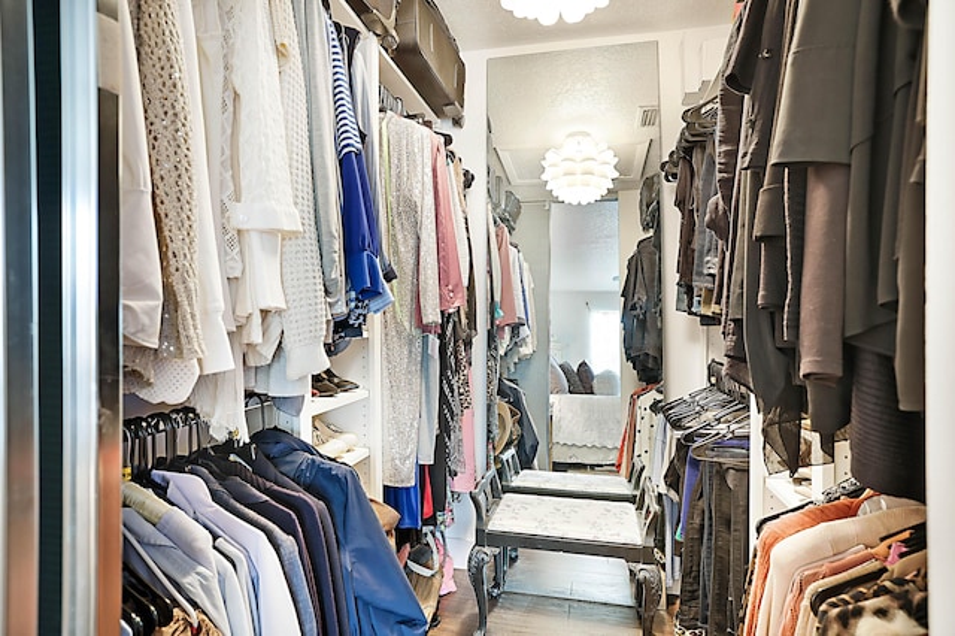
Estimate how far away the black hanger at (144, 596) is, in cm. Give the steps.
Edges: (122, 576), (172, 620)
True size ~ 9.5 cm
Size in the image = sqrt((172 - 122)**2 + (620 - 576)**2) = 67 px
Focal length ~ 620 px
Distance from the camera = focal length * true size / size in the image = 620 * 9.5 / 67 = 87.9 cm
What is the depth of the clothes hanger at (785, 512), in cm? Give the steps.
Edges: (755, 535), (814, 501)
True size ~ 12.3 cm
Size in the image = sqrt((814 - 755)**2 + (535 - 501)**2) = 68 px
Distance from the camera = focal length * true size / size in the image = 620 * 12.3 / 68 = 112.1 cm
